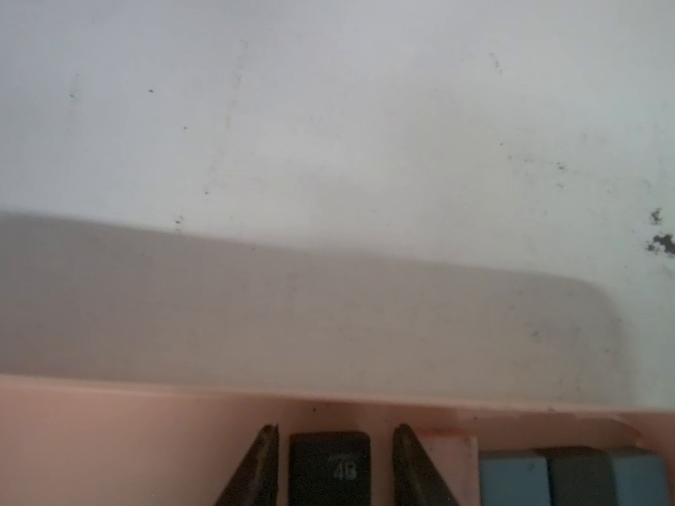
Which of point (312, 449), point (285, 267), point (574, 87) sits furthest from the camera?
point (574, 87)

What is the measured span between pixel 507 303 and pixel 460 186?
0.158ft

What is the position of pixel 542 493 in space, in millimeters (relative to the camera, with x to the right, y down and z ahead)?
(67, 74, 103)

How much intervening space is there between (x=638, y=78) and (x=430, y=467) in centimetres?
20.7

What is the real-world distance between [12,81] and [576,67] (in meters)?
0.237

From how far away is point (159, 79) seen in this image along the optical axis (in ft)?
0.393

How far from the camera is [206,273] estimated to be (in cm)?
10.7

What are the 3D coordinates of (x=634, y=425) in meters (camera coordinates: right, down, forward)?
(0.112, 0.061, 0.120)

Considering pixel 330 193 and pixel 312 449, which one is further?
pixel 330 193

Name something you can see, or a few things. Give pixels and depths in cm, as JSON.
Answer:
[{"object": "black eraser", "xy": [330, 486], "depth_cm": 8.7}, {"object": "storage box", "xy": [81, 471], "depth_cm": 8.9}]

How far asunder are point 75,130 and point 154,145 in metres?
0.026

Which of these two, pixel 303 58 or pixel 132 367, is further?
pixel 303 58

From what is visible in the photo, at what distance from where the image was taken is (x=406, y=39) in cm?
14.4

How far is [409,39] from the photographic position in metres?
0.144

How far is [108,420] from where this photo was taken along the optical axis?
0.303 feet

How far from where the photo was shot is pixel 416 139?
0.442 feet

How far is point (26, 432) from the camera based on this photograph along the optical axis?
89mm

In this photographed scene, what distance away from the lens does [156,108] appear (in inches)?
4.61
